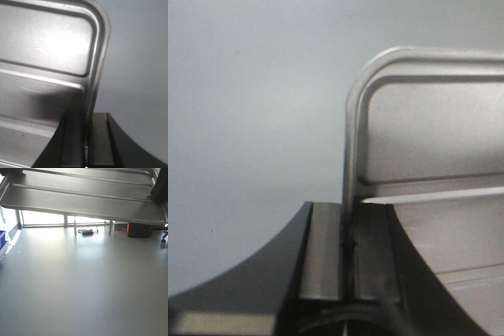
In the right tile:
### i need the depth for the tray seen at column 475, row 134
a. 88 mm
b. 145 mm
b

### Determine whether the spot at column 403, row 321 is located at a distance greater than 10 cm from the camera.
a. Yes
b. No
b

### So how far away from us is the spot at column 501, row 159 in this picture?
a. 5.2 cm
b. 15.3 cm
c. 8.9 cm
b

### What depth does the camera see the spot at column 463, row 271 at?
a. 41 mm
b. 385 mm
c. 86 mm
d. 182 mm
d

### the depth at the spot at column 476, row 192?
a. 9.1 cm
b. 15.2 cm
b

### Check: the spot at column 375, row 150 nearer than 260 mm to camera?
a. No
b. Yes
b

